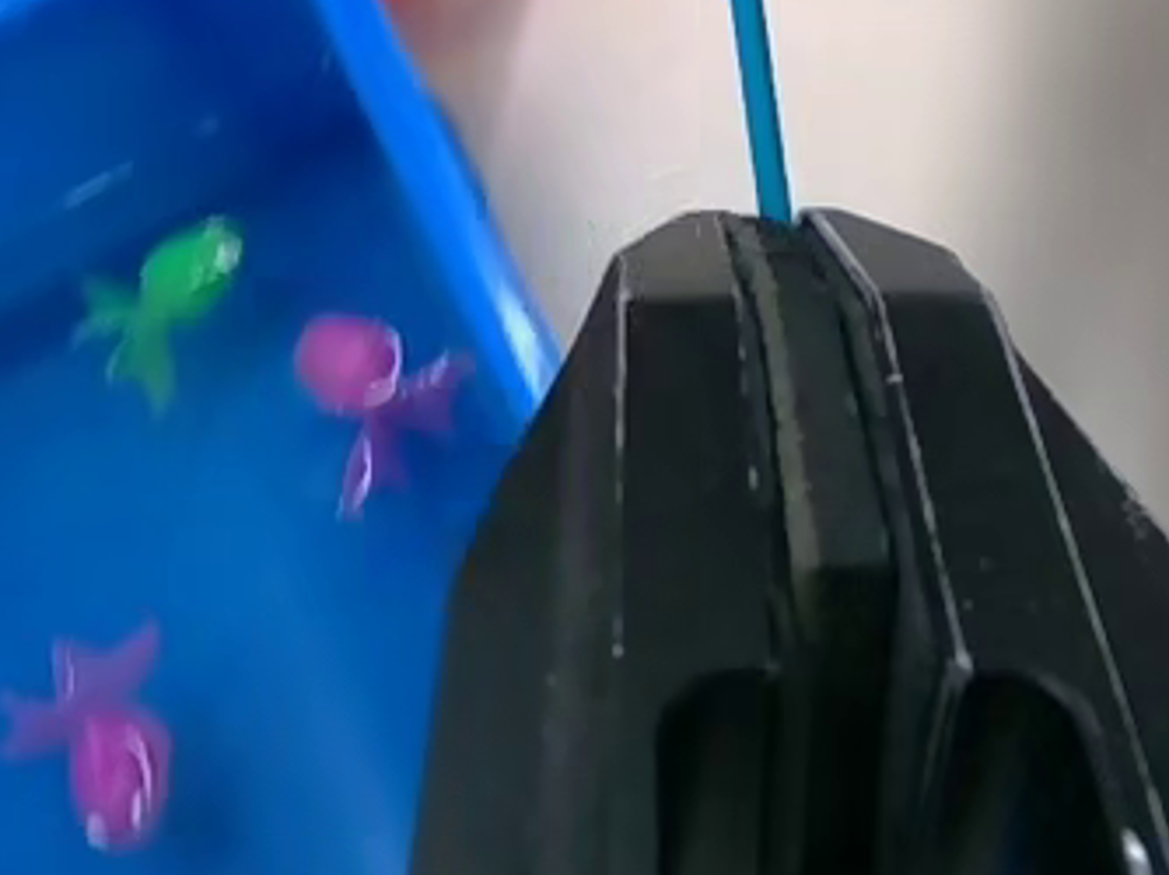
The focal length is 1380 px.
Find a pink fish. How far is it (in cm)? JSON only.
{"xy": [120, 743], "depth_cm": 24.8}
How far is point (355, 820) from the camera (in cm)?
23.5
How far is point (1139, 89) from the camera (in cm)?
30.2
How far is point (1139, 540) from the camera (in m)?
0.063
